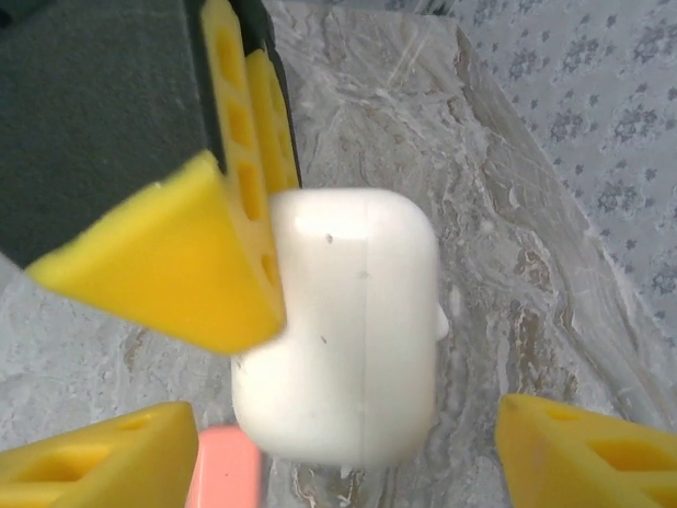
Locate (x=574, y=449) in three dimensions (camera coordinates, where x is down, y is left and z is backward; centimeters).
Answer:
(3.1, -3.7, -6.6)

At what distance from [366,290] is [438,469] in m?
0.30

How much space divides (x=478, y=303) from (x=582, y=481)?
368mm

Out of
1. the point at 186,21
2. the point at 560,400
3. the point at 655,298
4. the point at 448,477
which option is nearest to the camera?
the point at 186,21

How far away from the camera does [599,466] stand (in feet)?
0.20

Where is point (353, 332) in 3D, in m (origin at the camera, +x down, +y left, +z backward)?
(0.015, -0.003, -0.082)

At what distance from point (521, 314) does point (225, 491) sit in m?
0.32

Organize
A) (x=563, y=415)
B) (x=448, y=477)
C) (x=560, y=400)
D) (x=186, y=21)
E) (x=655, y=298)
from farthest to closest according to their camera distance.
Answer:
(x=655, y=298)
(x=560, y=400)
(x=448, y=477)
(x=563, y=415)
(x=186, y=21)

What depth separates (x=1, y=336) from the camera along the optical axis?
0.894 feet

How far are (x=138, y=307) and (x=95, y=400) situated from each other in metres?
0.25

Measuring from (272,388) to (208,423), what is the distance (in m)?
0.23

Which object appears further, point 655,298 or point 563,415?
point 655,298

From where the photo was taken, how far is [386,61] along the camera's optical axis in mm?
555

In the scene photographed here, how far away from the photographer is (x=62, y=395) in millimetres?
268

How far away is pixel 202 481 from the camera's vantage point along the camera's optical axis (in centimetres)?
25.6

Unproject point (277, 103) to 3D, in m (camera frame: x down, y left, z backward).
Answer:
(-0.037, 0.015, -0.105)

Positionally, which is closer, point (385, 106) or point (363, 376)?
point (363, 376)

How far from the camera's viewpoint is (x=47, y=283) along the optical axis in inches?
2.47

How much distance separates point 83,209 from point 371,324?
0.05 metres

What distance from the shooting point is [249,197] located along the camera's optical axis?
2.91 inches

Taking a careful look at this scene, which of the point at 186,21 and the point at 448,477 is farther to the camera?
the point at 448,477

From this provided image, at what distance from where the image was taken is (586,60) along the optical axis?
528 millimetres

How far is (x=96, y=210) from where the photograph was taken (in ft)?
0.20
